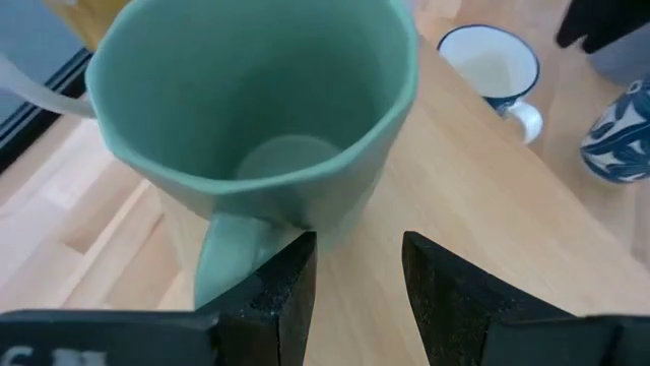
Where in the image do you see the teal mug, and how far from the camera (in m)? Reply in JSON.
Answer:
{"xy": [255, 102], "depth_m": 0.154}

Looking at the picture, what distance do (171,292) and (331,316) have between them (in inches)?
8.20

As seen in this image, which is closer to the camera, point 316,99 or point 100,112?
point 100,112

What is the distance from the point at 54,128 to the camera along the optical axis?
14.99 inches

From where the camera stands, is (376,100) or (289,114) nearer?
(376,100)

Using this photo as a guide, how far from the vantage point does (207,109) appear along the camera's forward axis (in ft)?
0.448

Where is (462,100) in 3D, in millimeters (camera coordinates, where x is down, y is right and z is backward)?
(-58, 91, -221)

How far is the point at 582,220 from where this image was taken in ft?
0.602

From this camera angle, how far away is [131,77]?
0.099 meters

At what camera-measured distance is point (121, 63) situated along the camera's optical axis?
0.312 ft

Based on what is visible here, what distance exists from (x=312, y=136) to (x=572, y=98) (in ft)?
1.237

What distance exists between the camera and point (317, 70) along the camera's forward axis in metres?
0.141

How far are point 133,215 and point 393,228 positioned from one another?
11.19 inches

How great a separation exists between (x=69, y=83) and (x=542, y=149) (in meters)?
0.555

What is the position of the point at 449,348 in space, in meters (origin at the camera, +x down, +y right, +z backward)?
(0.036, 0.027, -0.073)

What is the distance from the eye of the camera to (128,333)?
36 mm

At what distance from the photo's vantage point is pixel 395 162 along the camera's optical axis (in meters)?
0.202

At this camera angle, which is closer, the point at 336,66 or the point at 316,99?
the point at 336,66

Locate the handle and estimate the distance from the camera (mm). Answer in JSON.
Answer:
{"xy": [229, 265], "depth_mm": 82}
